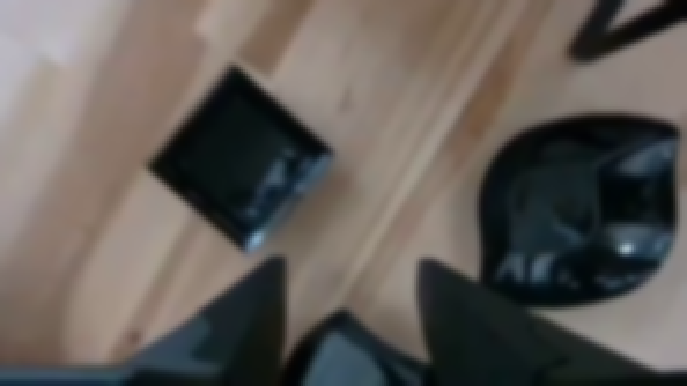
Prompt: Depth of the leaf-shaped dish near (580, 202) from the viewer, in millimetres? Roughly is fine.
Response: 210

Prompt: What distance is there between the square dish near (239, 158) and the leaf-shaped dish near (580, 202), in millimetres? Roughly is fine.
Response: 162

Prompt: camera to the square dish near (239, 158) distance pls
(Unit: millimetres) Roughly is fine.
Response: 205

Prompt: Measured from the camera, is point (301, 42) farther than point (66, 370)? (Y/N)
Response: Y.

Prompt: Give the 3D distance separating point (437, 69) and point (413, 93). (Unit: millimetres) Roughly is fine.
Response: 17

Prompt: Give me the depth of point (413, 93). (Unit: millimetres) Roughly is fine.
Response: 219

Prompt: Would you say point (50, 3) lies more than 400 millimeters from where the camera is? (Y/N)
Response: N.

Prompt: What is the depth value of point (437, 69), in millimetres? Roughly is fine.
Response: 221

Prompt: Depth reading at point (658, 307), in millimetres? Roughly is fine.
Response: 231

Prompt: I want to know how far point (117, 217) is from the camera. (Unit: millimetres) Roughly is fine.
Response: 210

